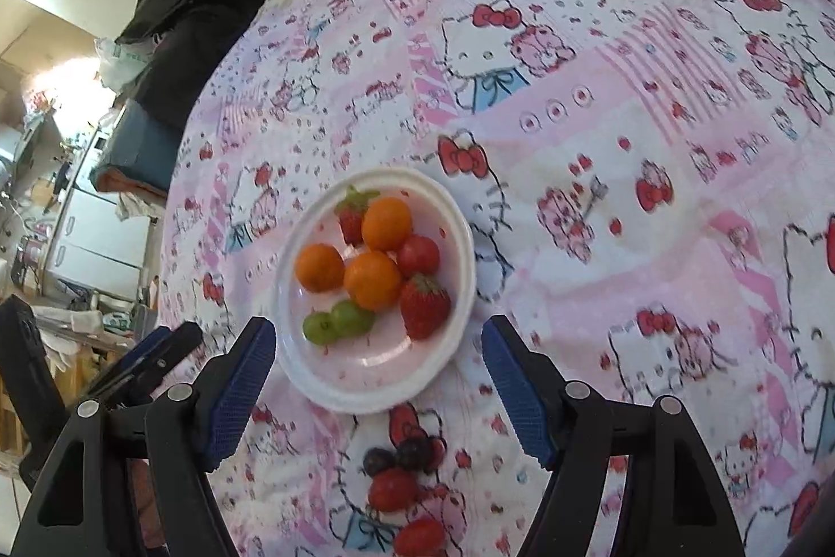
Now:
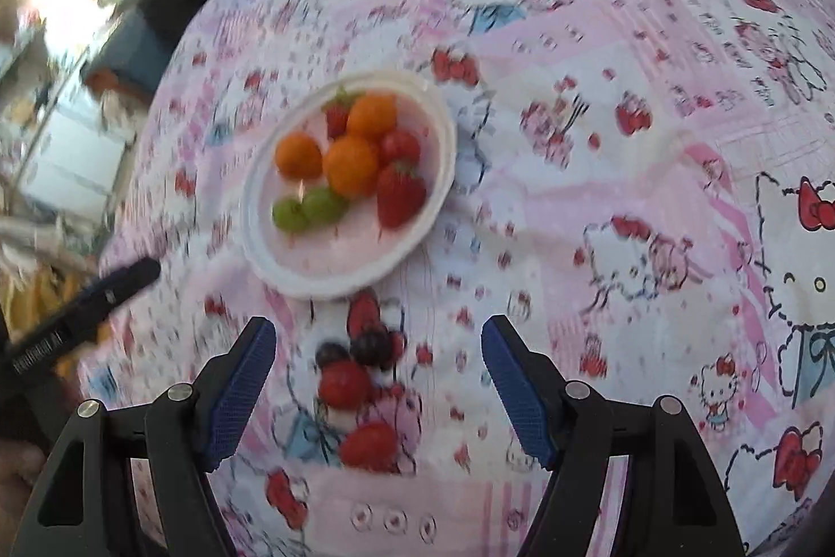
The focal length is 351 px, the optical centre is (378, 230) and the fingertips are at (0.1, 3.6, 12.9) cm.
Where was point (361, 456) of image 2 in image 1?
[413, 544]
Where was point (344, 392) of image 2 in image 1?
[392, 493]
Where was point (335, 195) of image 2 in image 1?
[360, 309]
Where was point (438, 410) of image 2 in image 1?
[480, 506]
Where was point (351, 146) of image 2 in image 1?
[370, 257]
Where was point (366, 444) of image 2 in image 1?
[417, 534]
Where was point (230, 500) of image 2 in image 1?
out of view
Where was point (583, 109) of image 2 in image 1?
[602, 192]
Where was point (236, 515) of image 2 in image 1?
out of view
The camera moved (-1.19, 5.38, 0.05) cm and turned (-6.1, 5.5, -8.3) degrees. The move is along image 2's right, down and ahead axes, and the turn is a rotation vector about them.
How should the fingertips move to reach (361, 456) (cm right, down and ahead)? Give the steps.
Match in image 1: (413, 544)
Lens distortion: too large to triangulate
Depth ≈ 17.1 cm
Right of the camera ≈ -0.9 cm
Down from the camera ≈ 12.9 cm
Offset = (right, down, depth) - fingertips = (-0.9, 12.9, 17.1) - (0.1, 3.6, 12.9) = (-1.0, 9.3, 4.2) cm
Between the fingers? no
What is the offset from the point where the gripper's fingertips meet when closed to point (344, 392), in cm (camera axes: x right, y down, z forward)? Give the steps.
Match in image 1: (392, 493)
Lens distortion: too large to triangulate
Depth ≈ 18.8 cm
Right of the camera ≈ -2.0 cm
Down from the camera ≈ 9.4 cm
Offset = (right, down, depth) - fingertips = (-2.0, 9.4, 18.8) - (0.1, 3.6, 12.9) = (-2.1, 5.8, 5.9) cm
Between the fingers? no
